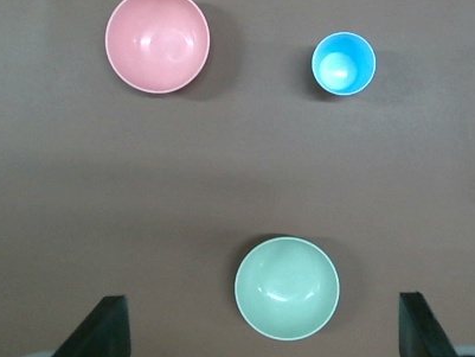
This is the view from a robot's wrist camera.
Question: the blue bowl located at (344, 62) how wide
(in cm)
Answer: 8.1

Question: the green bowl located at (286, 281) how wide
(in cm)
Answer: 13.8

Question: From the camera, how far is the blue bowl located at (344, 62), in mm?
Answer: 624

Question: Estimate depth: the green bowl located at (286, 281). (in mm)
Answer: 629

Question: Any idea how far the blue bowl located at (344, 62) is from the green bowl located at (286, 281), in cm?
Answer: 31.0

